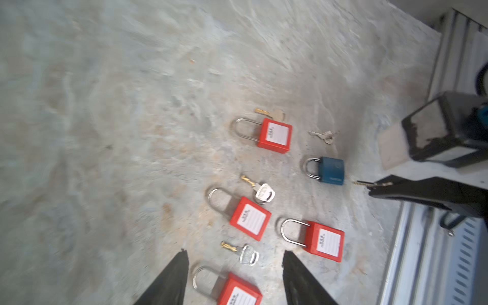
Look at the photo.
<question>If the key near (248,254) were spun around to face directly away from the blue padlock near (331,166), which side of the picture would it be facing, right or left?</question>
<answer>left</answer>
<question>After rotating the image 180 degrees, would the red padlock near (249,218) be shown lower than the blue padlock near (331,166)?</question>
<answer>no</answer>
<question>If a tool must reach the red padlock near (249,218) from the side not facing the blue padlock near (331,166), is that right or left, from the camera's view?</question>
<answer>left</answer>
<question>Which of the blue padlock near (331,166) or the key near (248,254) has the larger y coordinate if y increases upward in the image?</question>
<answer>the blue padlock</answer>
